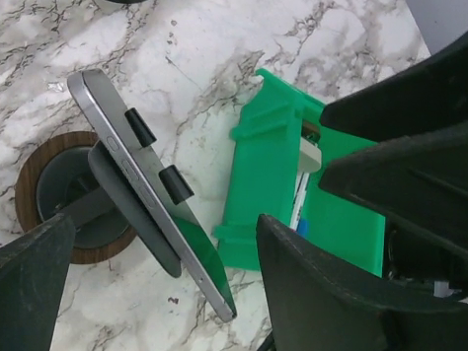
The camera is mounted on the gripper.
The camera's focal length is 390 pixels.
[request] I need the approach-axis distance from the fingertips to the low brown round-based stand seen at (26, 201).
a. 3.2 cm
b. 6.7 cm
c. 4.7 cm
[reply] b
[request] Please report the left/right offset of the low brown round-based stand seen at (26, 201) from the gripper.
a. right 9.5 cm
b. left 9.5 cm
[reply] b
